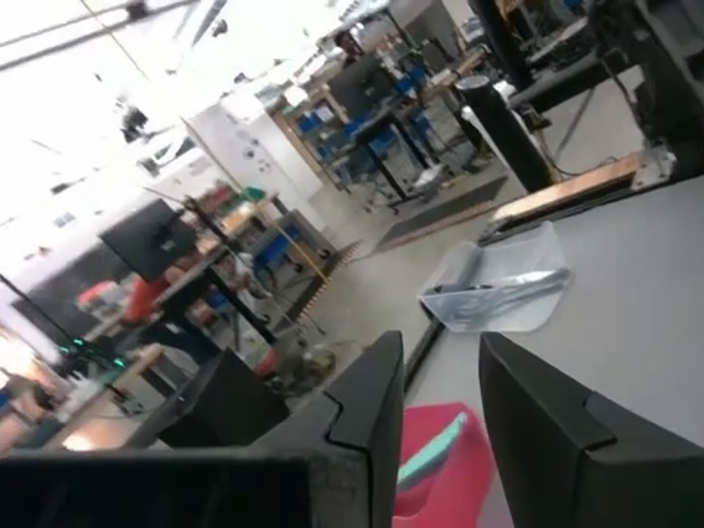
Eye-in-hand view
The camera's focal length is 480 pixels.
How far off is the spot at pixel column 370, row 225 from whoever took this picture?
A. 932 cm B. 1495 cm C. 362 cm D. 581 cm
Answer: D
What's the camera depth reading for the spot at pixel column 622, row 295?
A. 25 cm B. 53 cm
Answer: B
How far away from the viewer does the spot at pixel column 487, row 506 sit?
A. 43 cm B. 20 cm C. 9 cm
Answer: A
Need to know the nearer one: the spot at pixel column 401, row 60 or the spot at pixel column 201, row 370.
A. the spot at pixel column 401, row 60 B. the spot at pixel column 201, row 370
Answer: B
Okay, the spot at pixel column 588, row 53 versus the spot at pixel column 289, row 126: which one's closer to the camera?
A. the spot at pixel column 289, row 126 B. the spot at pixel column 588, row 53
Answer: B
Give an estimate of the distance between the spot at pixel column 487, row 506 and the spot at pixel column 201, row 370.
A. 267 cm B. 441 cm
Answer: A
